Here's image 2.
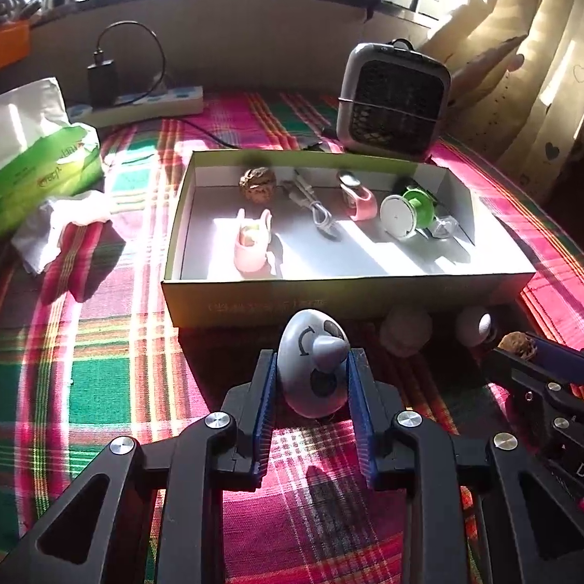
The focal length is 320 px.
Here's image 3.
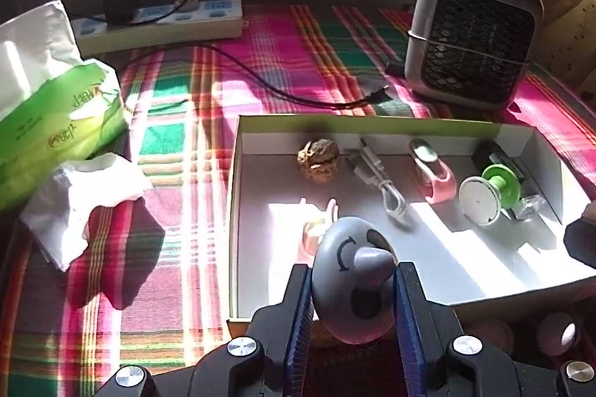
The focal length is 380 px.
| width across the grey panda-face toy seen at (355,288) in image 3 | 1 inch. |
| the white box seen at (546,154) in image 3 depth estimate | 11 inches. |
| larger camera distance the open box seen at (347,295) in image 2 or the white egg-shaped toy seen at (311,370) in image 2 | The open box. |
